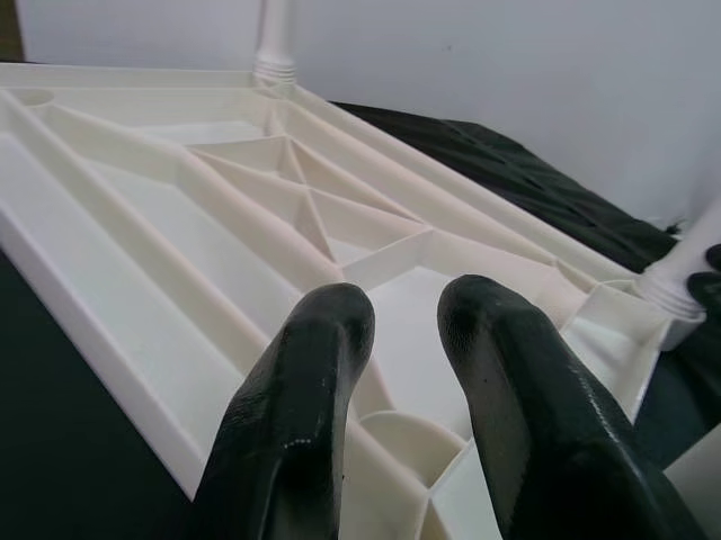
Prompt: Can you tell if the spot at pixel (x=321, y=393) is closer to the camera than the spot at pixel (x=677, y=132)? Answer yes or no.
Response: yes

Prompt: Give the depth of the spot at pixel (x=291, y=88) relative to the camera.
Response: 43.2 cm

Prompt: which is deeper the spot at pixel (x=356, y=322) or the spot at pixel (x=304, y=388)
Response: the spot at pixel (x=356, y=322)

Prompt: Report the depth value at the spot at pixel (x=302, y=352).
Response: 6.8 cm

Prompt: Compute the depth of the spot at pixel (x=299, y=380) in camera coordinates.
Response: 6.4 cm

